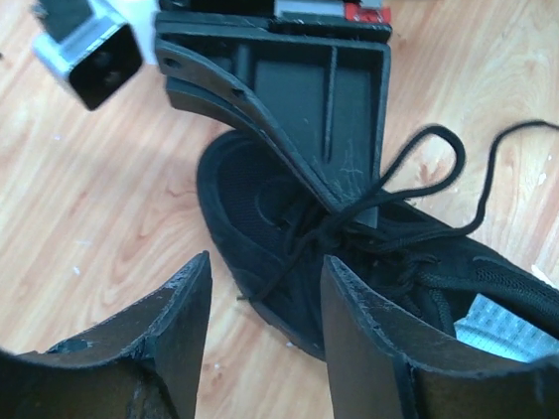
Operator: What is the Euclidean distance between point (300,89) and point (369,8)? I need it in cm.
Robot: 4.3
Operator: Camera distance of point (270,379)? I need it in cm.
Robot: 27.2
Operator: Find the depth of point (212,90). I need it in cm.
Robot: 19.2
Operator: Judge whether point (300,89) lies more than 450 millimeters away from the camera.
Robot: No
